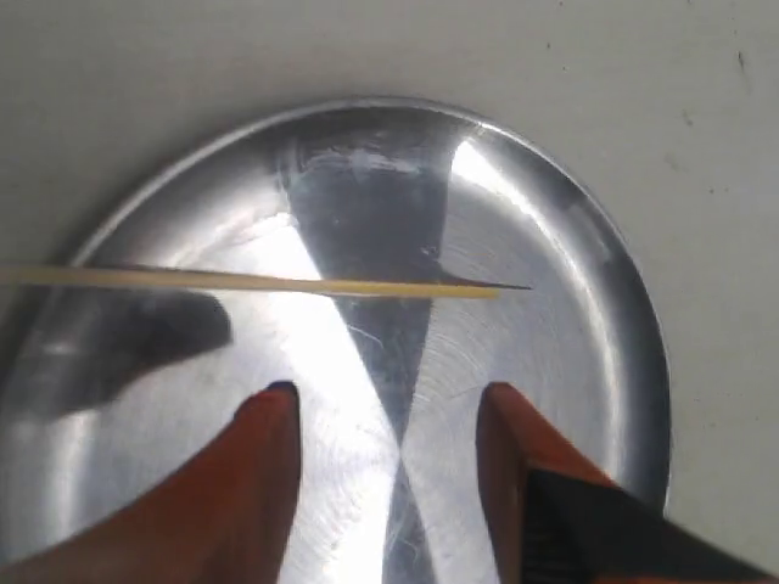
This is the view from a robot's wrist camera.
[request] Along the approach direction, how far is the plate at (572, 279) past the fingertips in centimetres? Return JSON.
[reply] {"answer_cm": 13.0}
[request] whats the distance to the stick at (267, 284) from the gripper fingers
[centimetres] Return JSON.
[reply] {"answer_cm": 8.6}
[request] Measure the sideways offset of the plate at (572, 279) from the jaws. [centimetres] Return JSON. Positive means right.
[reply] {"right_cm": 7.5}
